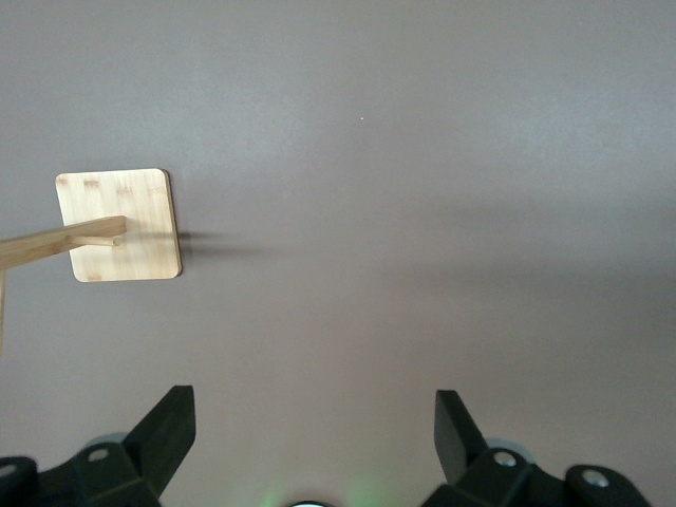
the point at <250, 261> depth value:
24 in
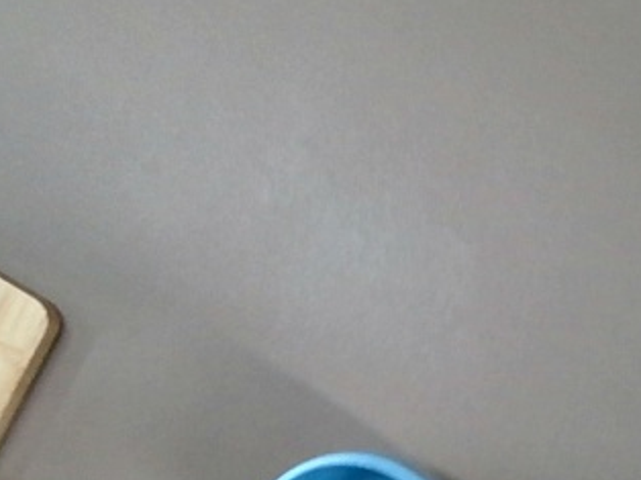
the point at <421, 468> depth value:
14 in
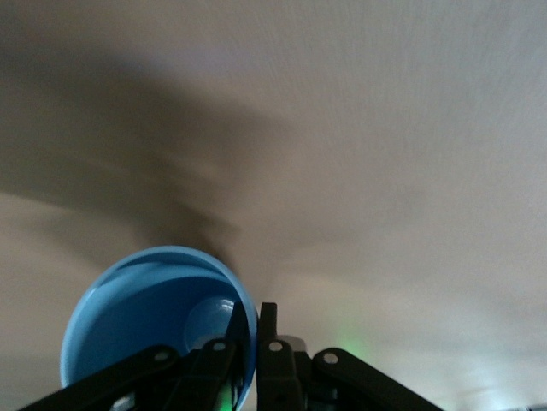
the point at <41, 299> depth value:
9 in
